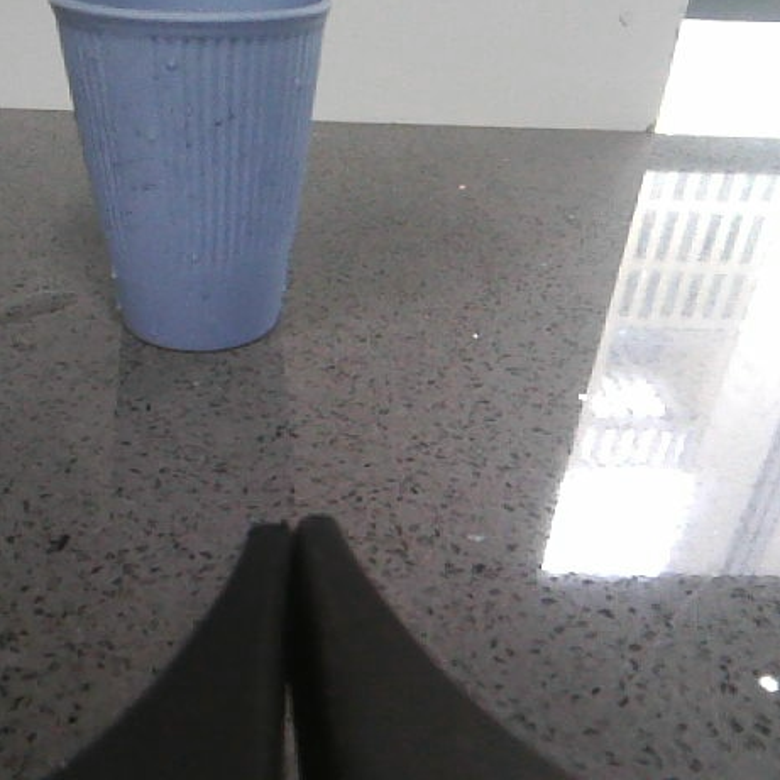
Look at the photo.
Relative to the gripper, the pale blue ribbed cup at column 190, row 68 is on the left.
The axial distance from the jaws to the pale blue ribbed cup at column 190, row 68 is 0.134 meters.
